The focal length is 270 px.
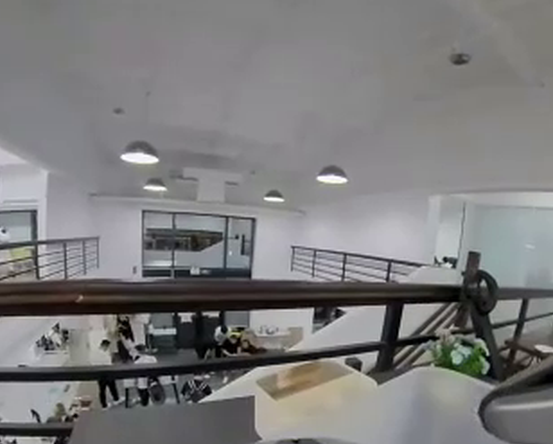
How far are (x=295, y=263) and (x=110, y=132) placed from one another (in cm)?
513.5

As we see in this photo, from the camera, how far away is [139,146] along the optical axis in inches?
139.10

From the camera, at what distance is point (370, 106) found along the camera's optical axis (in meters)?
4.250

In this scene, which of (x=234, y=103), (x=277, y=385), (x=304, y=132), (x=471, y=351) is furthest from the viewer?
(x=304, y=132)

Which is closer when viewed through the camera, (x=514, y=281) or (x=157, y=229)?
(x=514, y=281)

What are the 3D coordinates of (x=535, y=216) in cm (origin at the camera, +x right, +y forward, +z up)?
(448.2, 375.3, 42.2)

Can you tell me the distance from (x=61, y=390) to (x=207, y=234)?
4770 millimetres

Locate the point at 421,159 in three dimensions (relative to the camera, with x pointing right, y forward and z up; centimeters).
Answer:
(226.1, 417.2, 109.8)

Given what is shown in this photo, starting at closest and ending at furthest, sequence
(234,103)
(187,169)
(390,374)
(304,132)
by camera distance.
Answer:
(390,374) < (234,103) < (304,132) < (187,169)

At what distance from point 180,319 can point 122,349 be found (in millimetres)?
1743

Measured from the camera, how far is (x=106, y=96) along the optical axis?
3.584 meters

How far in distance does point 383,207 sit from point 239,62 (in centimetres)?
356.0

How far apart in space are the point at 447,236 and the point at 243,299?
534.1 centimetres

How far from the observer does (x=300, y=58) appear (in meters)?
3.370

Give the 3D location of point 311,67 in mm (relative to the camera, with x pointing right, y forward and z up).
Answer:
(427, 3535, 2036)

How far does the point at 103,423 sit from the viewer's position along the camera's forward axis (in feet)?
1.280

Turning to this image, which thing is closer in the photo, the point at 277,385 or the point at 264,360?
the point at 277,385

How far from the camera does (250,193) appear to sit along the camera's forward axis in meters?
7.138

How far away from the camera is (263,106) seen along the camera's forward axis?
177.19 inches

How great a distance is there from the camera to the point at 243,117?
4.791 meters

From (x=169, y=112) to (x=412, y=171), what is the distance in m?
3.992

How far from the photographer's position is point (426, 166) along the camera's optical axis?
409.0cm

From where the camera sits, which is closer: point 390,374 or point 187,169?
point 390,374
